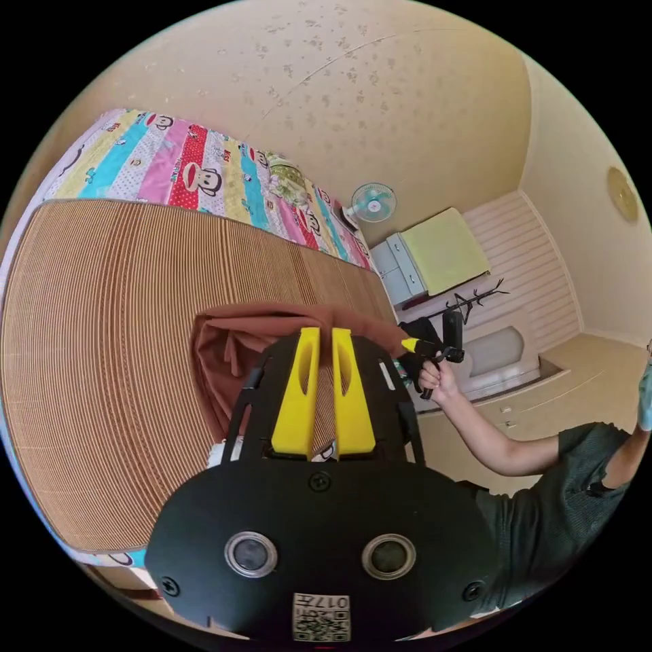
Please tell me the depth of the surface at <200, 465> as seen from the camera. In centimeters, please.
around 27.7 centimetres
